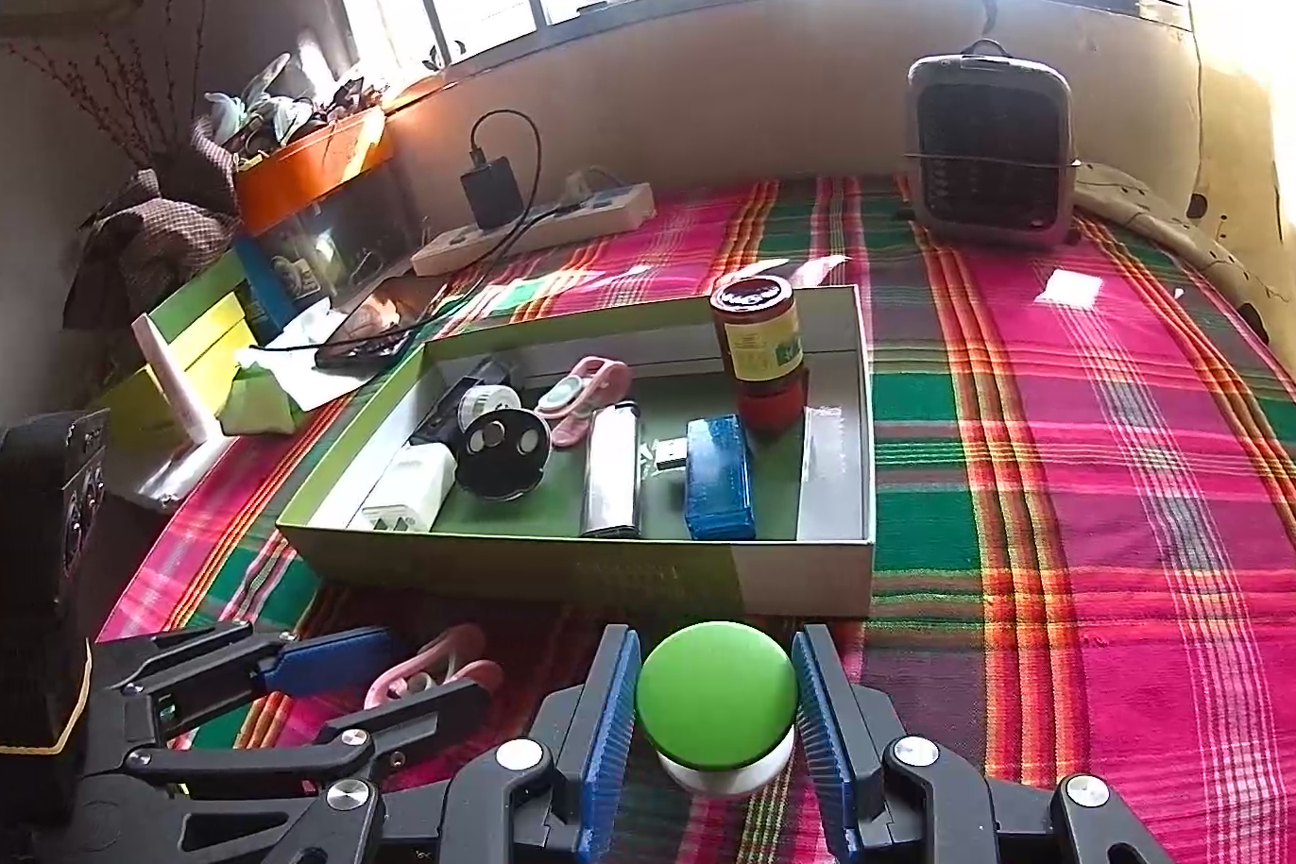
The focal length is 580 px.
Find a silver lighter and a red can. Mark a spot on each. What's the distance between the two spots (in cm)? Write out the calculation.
Silver lighter: pixel (610, 487), depth ≈ 21.4 cm
Red can: pixel (762, 359), depth ≈ 21.0 cm
Offset across the image ≈ 7.4 cm
Depth offset = 21.4 - 21.0 = 0.4 cm
Distance = sqrt(offset across the image^2 + depth offset^2) = sqrt(7.4^2 + 0.4^2) = 7.4 cm
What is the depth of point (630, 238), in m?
0.453
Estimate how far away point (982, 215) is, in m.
0.326
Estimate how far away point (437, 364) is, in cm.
31.2
